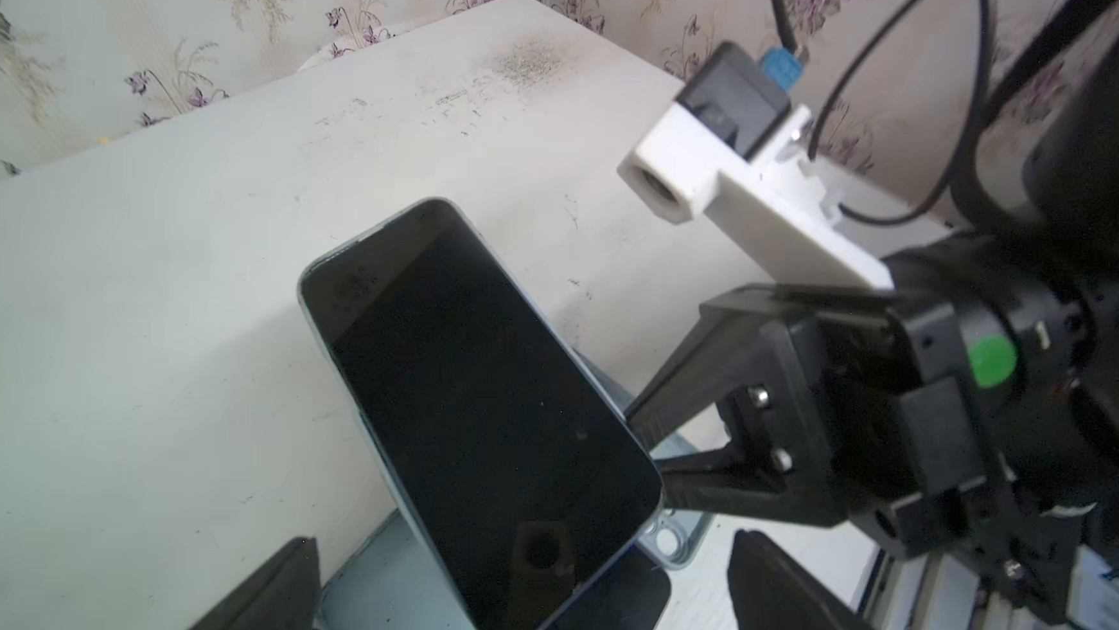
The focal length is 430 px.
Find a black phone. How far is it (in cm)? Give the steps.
Position in the image: (519, 468)
Endpoints: (366, 233), (588, 584)
Apparent span = √((588 - 366)² + (584 - 233)²) = 415 px
Real span ≈ 13.9 cm
Depth = focal length · real span / apparent span = 430 · 13.9 / 415 = 14.4 cm
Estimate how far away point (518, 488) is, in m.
0.139
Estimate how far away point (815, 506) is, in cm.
13.6
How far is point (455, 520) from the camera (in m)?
0.135
